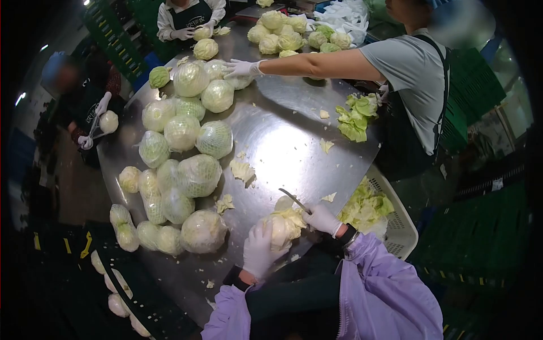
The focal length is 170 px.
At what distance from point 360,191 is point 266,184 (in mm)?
591

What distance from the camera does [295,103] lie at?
66.9cm

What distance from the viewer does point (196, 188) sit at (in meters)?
0.484

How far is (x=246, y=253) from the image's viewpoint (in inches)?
15.85

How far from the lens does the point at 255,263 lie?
1.251 feet

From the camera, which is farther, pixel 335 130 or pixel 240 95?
pixel 240 95

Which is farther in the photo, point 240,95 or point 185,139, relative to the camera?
point 240,95

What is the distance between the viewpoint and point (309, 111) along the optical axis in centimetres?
65.2

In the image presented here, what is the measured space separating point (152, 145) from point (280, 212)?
465 mm

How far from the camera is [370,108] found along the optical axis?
60.4 centimetres

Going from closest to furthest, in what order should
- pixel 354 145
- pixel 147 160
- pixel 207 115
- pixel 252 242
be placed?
pixel 252 242 < pixel 147 160 < pixel 354 145 < pixel 207 115

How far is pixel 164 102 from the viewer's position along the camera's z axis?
503mm

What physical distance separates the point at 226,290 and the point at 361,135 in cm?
68.5

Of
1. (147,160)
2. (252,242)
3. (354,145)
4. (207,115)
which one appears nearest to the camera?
(252,242)

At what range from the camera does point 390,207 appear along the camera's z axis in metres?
0.795

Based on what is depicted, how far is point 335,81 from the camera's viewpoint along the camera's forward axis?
2.345ft

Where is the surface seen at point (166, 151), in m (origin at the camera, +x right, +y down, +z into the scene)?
(-0.366, -0.055, 0.513)

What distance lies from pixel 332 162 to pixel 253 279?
456 mm

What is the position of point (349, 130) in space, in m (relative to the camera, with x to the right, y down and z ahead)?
(0.294, -0.143, 0.618)

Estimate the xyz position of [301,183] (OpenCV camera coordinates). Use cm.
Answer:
(9.4, 5.5, 58.5)

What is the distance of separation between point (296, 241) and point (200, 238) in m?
0.298

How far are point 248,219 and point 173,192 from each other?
0.853 feet
